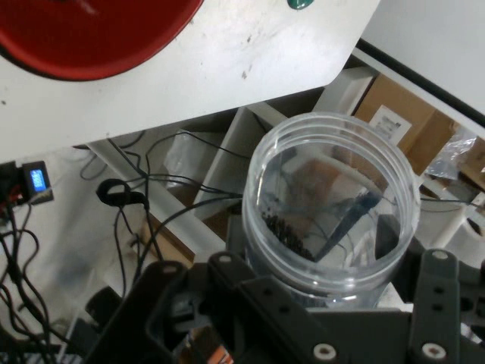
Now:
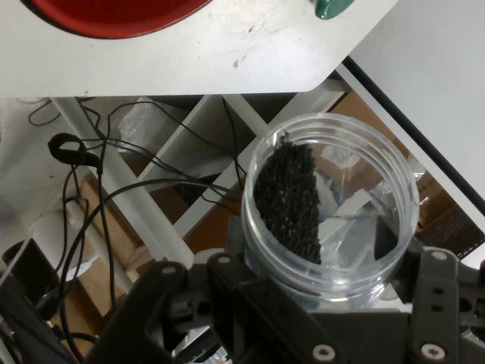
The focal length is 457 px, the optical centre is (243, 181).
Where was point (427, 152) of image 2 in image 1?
[467, 115]
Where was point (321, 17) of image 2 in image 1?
[297, 7]
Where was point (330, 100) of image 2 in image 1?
[360, 88]
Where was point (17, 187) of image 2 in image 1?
[84, 241]
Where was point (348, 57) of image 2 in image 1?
[362, 40]
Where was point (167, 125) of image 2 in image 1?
[208, 152]
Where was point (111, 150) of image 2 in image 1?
[155, 185]
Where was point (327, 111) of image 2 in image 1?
[359, 99]
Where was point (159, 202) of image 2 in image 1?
[217, 226]
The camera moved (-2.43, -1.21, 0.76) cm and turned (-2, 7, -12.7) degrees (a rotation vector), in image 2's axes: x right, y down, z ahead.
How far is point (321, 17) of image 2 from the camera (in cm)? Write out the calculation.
In image 1: (297, 7)
Lens distortion: small
Without the rotation = (297, 7) rotated by (2, -7, 12.7) degrees = (280, 1)
Disparity in x = 280 − 321 = -41 px
Pixels from centre = 280 − 243 = 37 px
Depth = (focal length × move right − pixels from centre × move ahead) ÷ disparity = (457 × (-2.43) − 37 × 0.76) ÷ (-41) = (-1110.51 − 28.12) ÷ (-41) = -1138.63 ÷ (-41) = 27.8 cm
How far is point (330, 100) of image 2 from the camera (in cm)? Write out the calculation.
In image 1: (360, 88)
Lens distortion: small
Without the rotation = (360, 88) rotated by (2, -7, 12.7) degrees = (322, 95)
Disparity in x = 322 − 330 = -8 px, too small to triangulate
Depth by eye ≈ 120.6 cm
